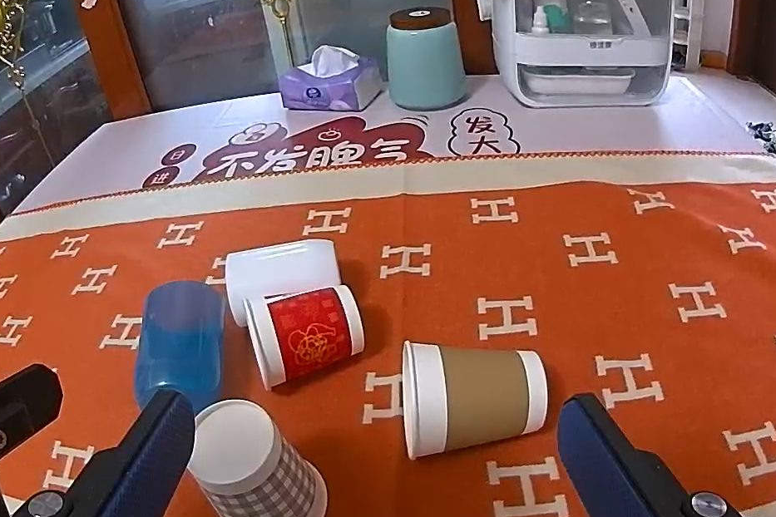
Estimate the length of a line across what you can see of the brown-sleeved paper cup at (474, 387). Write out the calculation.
Real size: about 6.1 cm
Opposite edges: (473, 349), (476, 446)
Size in the image = sqrt((476 - 473)^2 + (446 - 349)^2) = 97 px
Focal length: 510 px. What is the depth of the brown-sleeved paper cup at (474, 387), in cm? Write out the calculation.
Depth = focal length * real size / size in the image = 510 * 6.1 / 97 = 32.1 cm
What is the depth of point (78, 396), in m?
0.398
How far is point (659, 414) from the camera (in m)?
0.316
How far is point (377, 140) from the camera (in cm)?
67.5
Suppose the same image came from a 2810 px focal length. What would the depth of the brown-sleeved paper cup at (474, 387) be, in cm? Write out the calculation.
Depth = focal length * real size / size in the image = 2810 * 6.1 / 97 = 176.7 cm
